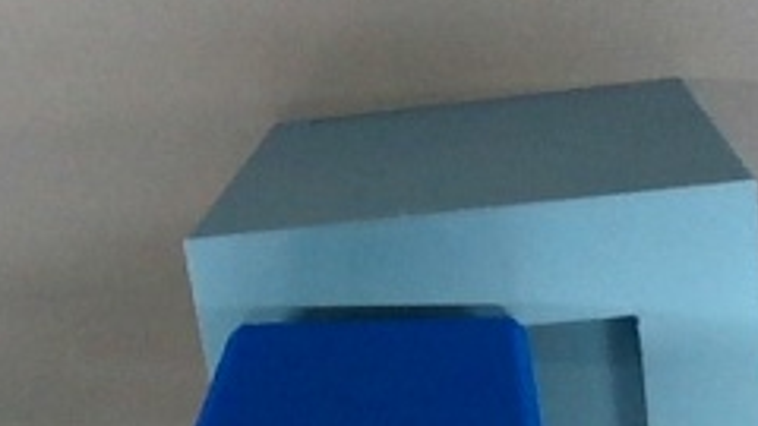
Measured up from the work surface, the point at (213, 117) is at 0.0cm.
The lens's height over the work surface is 26.6cm.
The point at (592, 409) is 7.3cm above the work surface.
